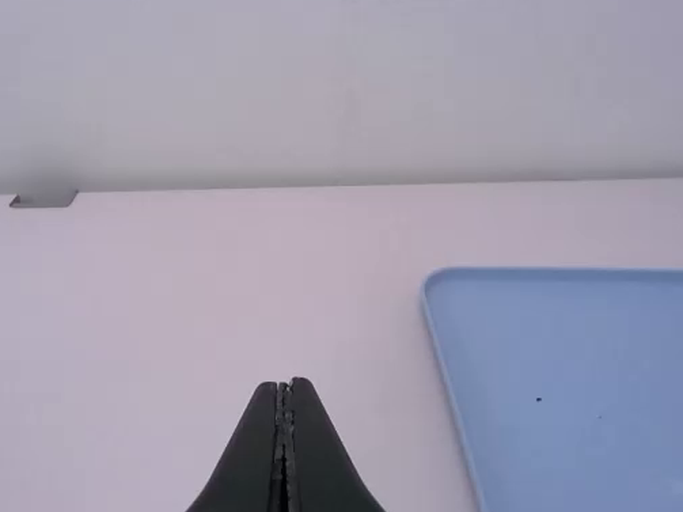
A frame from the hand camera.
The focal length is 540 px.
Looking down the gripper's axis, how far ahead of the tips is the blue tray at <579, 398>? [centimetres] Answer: 17.3 centimetres
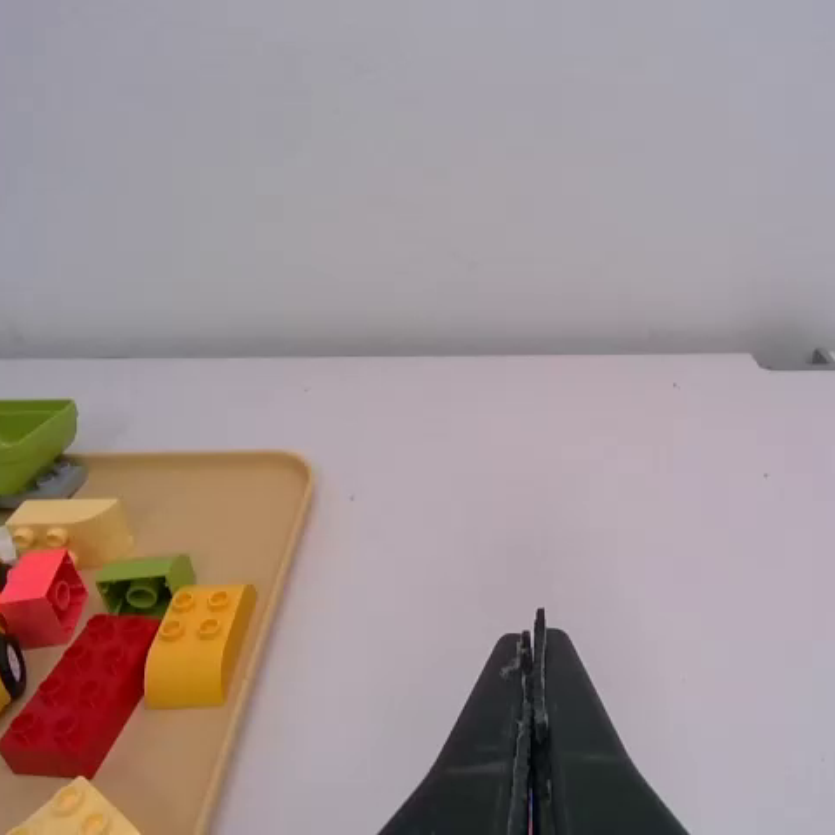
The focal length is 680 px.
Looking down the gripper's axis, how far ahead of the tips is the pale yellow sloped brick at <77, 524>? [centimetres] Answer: 21.6 centimetres
